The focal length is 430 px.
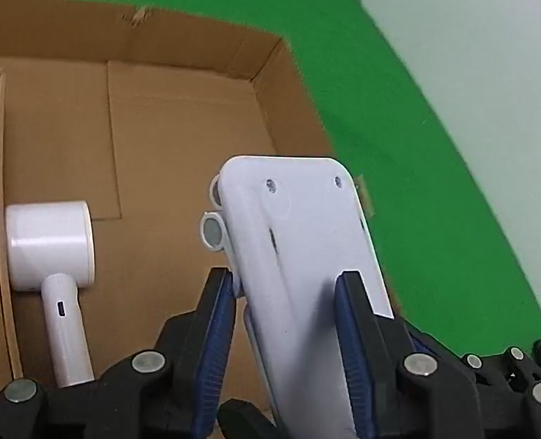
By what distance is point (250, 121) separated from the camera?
17.28 inches

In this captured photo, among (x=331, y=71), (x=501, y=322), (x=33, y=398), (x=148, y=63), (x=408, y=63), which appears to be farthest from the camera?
(x=408, y=63)

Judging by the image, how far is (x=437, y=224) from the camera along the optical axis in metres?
0.55

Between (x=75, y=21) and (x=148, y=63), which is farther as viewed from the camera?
(x=148, y=63)

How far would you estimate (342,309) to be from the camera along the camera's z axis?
0.358 feet

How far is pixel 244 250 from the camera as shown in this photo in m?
0.12

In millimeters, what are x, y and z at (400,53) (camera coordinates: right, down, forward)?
(261, -328, 784)

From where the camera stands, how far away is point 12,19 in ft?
0.94

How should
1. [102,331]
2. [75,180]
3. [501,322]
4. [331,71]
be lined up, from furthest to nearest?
[331,71]
[501,322]
[75,180]
[102,331]

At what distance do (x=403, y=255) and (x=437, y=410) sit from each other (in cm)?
43.1

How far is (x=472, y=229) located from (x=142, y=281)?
48.8 cm

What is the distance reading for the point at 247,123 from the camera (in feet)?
1.43

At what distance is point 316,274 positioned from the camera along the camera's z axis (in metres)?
0.13

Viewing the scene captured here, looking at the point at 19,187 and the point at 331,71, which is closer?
the point at 19,187

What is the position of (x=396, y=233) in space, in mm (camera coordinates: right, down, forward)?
(147, 18, 491)

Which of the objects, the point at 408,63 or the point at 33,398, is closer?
the point at 33,398

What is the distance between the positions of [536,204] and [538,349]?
0.23m

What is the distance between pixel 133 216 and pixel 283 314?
0.24 metres

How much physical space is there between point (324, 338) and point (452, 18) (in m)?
0.76

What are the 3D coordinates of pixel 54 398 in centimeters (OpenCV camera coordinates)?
(-4.3, 3.7, 7.4)

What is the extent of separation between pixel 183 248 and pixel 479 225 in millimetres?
478

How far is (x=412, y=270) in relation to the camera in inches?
18.66

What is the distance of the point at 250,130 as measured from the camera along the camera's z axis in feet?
1.42
